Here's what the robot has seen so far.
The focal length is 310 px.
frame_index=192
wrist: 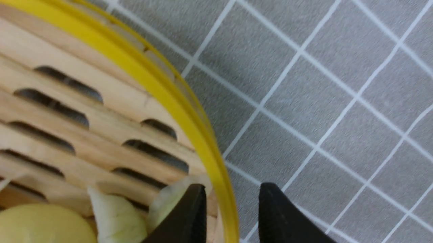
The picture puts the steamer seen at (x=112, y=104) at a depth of 5.6 in.
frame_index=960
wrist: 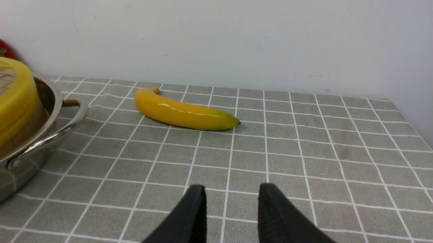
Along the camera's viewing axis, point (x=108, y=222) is 12.2 in out.
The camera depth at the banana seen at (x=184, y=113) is 17.3 in.
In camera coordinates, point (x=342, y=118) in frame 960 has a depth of 19.5 in.
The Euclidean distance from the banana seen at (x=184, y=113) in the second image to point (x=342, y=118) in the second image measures 10.0 in.
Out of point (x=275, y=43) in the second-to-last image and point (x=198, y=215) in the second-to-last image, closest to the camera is point (x=198, y=215) in the second-to-last image.
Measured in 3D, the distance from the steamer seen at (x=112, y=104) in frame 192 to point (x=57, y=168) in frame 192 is 1.7 in.
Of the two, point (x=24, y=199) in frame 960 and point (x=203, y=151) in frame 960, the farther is point (x=203, y=151) in frame 960.
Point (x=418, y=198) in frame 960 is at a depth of 13.8 in.
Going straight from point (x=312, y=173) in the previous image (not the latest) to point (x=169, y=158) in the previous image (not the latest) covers 3.7 in.
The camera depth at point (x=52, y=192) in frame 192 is 5.9 in.
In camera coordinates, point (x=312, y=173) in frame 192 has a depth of 7.9 in.
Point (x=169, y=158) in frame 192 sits 6.4 in from the camera.
